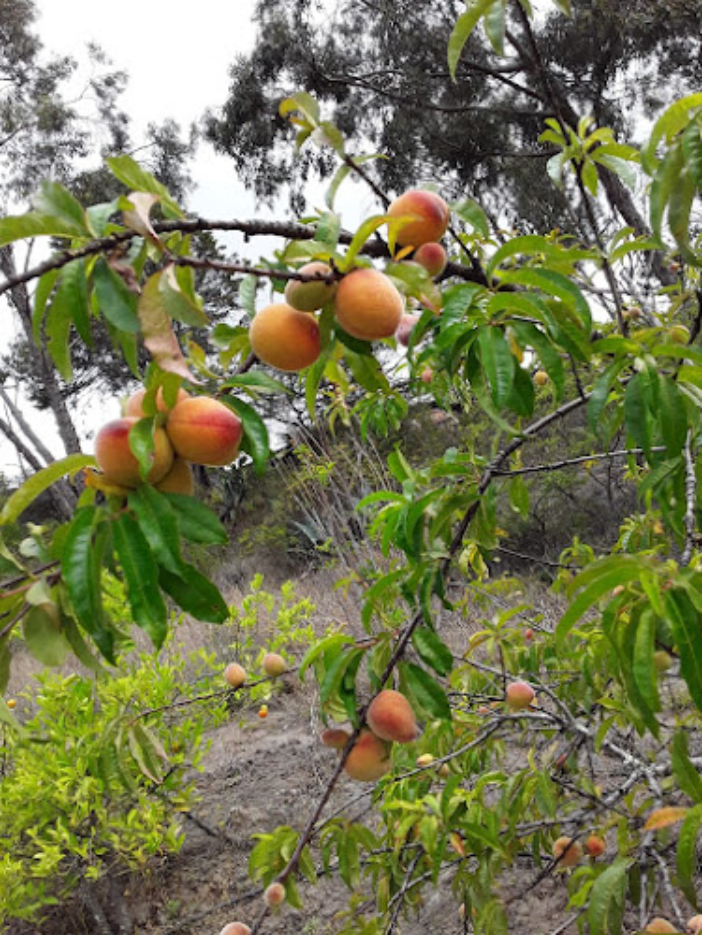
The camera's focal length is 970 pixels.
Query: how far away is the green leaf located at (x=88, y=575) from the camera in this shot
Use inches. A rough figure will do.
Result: It's 28 in away.
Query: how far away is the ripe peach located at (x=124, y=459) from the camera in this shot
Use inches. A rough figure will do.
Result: It's 30 in away.
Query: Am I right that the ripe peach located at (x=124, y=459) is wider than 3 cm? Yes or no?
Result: yes
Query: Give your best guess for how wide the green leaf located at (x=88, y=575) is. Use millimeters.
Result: 29 mm, roughly.
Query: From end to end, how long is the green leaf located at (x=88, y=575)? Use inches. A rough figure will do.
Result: Estimated 4 in.
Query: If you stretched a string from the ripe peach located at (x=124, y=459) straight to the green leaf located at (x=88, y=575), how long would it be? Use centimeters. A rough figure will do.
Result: Roughly 10 cm in a straight line.
